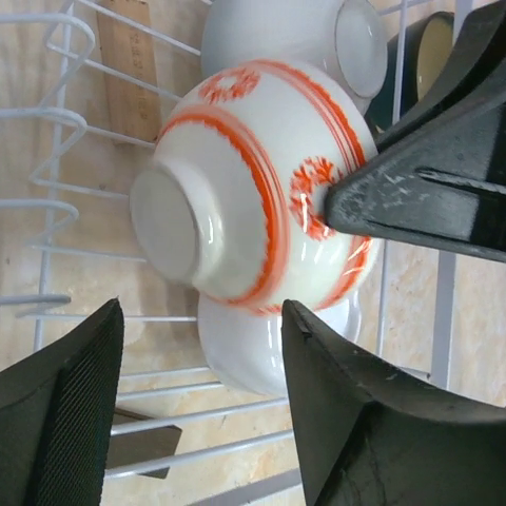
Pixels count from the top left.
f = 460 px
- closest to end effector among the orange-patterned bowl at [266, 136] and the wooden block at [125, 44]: orange-patterned bowl
